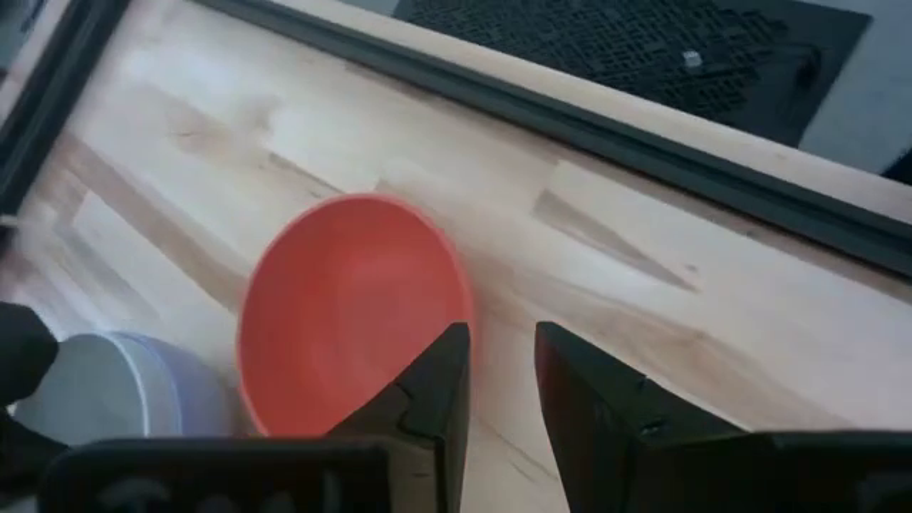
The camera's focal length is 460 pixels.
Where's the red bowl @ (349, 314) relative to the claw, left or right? left
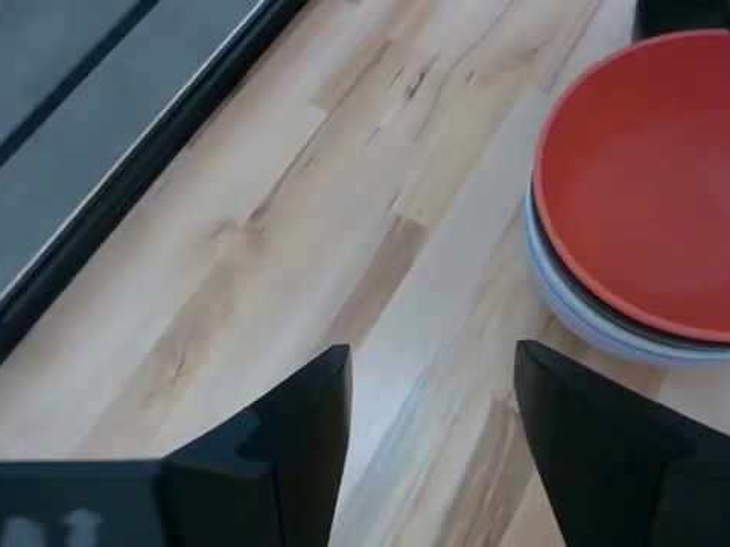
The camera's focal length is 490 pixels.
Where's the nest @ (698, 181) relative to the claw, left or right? right
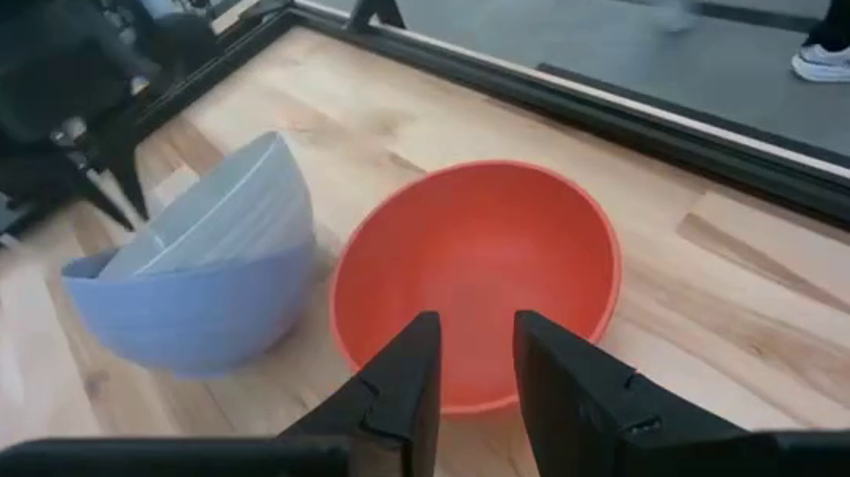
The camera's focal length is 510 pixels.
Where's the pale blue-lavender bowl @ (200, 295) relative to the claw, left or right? left
